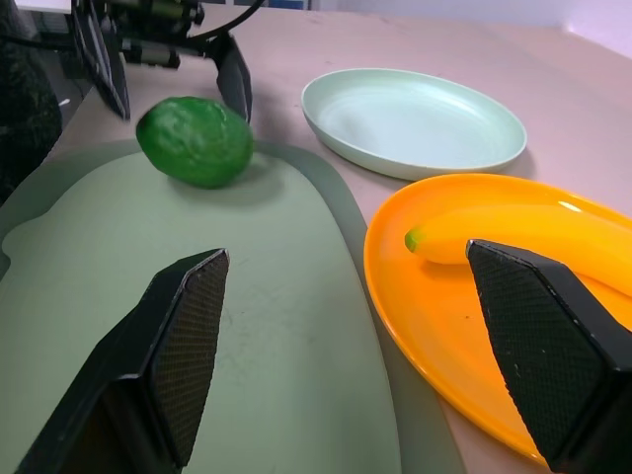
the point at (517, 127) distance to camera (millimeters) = 334
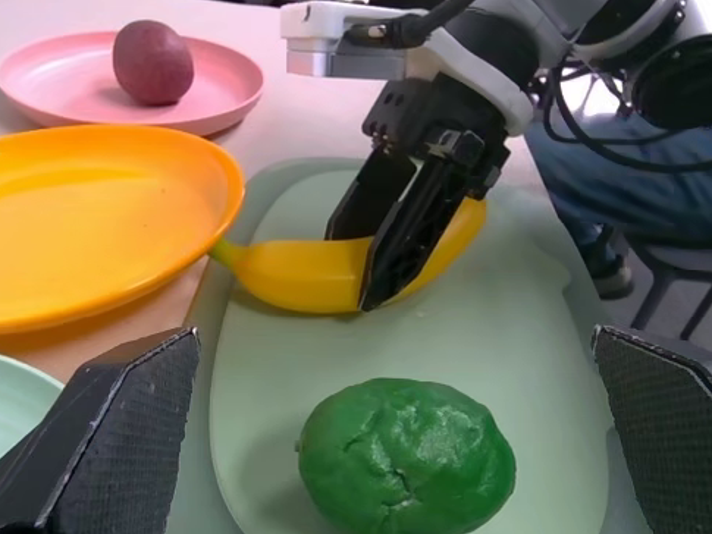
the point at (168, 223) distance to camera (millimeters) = 316
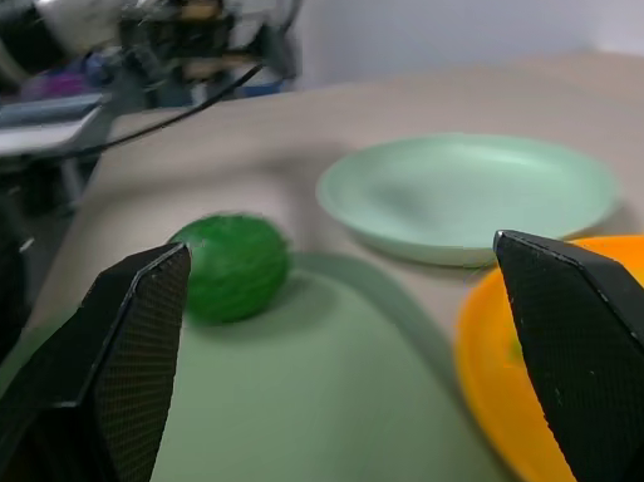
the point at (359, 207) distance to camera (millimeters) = 362
